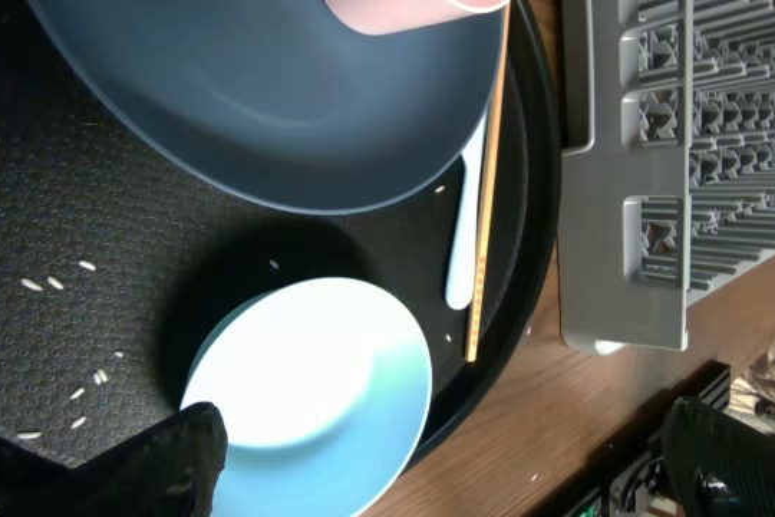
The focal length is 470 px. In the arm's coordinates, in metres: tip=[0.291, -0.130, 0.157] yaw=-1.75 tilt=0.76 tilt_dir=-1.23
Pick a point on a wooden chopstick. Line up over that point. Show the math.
Wooden chopstick: at (488, 181)
Going straight down, the gripper lands at: (252, 316)
Offset right in the picture ≈ 0.162 m
Offset up in the picture ≈ 0.062 m
Picture right, in the arm's axes = (cos(yaw), sin(yaw)) = (cos(-1.75), sin(-1.75)) = (-0.178, -0.984)
Picture up, in the arm's axes = (-sin(yaw), cos(yaw)) = (0.984, -0.178)
Move = offset right × picture right + offset up × picture up = 0.162 × (-0.178, -0.984) + 0.062 × (0.984, -0.178) = (0.032, -0.170) m
Target = tip + move = (0.291, -0.130) + (0.032, -0.170) = (0.323, -0.300) m
Length of the move = √(0.032² + (-0.170)²) = 0.173 m
Lined up before the move (within 0.02 m)? 0.173 ≥ 0.02, so no
